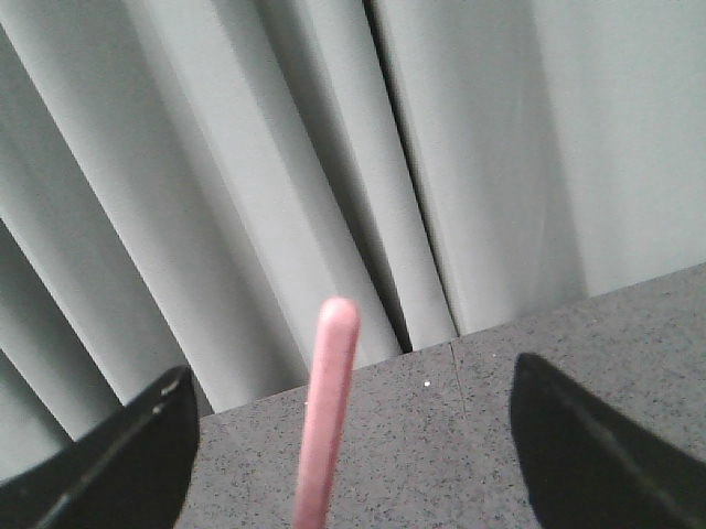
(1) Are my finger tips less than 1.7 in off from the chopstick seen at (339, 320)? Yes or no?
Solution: Yes
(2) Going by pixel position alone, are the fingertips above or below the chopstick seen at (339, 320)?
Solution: Below
